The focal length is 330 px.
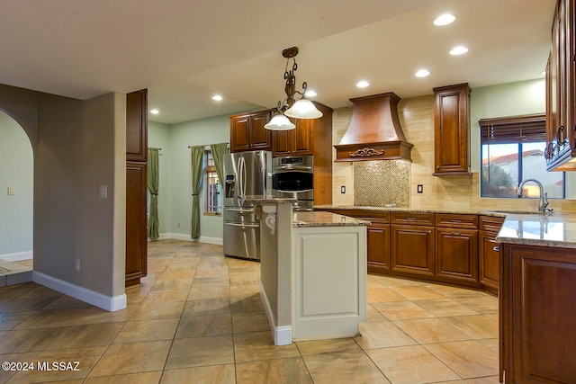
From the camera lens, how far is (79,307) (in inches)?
124

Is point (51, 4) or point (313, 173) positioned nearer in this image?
point (51, 4)

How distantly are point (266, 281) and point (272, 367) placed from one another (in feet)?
3.46

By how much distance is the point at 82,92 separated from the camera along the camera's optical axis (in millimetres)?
3080

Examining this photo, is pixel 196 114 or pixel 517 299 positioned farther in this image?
pixel 196 114

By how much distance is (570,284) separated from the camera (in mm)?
1600

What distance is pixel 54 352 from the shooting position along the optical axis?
2271mm

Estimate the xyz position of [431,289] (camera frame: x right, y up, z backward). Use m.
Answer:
(1.65, -1.12, -3.79)

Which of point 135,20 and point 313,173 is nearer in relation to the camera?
point 135,20

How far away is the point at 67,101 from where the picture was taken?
350 centimetres

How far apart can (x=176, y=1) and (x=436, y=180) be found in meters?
3.93

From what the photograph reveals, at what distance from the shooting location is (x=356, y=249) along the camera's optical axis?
254 centimetres

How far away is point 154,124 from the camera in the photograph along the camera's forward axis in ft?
23.3

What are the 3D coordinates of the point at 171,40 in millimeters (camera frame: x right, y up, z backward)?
(-732, 950, -2064)

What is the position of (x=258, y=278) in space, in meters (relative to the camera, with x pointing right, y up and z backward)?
(-0.37, -1.10, -4.20)

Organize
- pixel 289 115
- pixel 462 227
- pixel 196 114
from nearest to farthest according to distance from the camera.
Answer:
pixel 289 115
pixel 462 227
pixel 196 114

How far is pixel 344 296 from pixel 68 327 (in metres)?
2.25

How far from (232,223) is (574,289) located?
444 cm

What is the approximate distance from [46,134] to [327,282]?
11.7 ft

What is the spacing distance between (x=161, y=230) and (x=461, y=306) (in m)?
6.13

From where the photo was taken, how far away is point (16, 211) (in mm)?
5082

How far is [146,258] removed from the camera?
3859 millimetres

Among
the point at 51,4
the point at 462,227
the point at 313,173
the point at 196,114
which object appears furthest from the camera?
the point at 196,114
